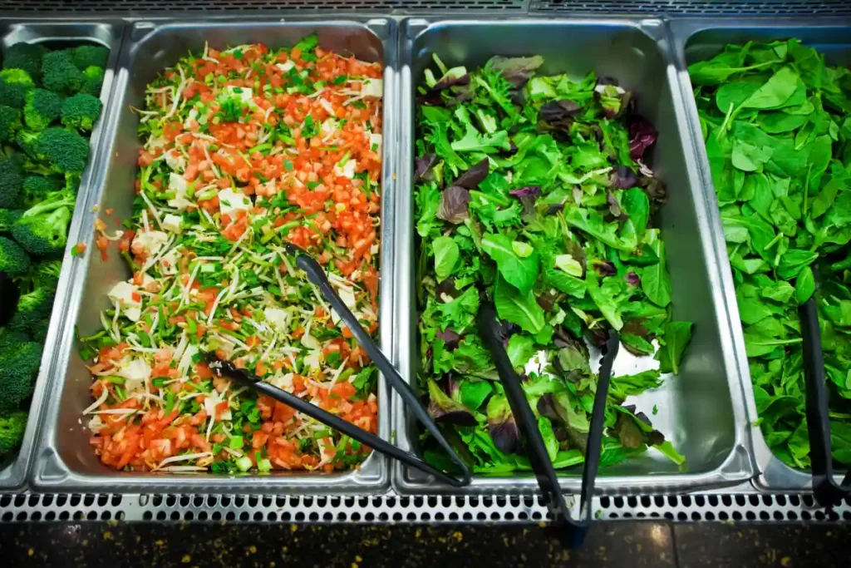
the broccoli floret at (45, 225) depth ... 62.3 centimetres
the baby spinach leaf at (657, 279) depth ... 68.8 centimetres
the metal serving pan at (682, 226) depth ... 68.2 centimetres
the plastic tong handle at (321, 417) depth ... 50.9 centimetres
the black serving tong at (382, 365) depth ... 54.3 centimetres
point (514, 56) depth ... 77.8 centimetres
